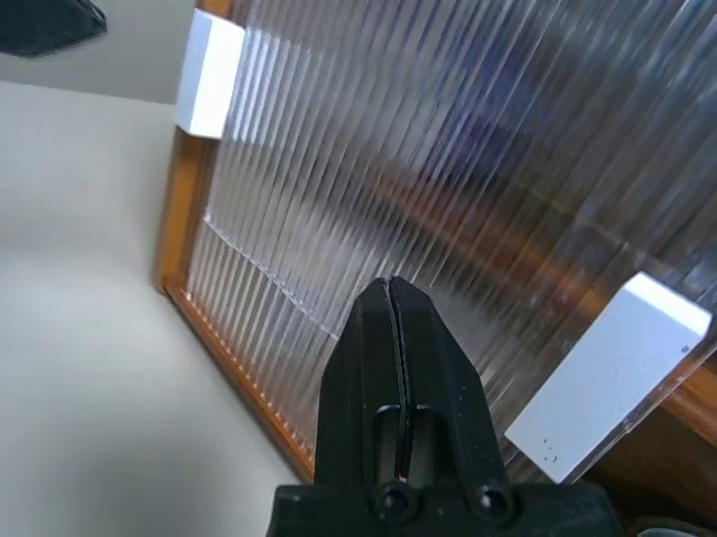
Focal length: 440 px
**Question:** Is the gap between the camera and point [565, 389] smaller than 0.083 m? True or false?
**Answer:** False

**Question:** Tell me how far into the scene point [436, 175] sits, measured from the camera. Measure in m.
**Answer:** Point [436, 175] sits about 0.165 m away.

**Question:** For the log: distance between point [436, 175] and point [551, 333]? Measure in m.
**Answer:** It's about 0.069 m.

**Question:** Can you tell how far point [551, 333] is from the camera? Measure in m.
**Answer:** Roughly 0.140 m.

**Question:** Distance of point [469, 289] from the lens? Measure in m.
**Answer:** About 0.154 m.

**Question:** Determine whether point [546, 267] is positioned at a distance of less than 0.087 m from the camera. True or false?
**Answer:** False

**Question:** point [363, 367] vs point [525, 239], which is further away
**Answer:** My answer is point [525, 239].

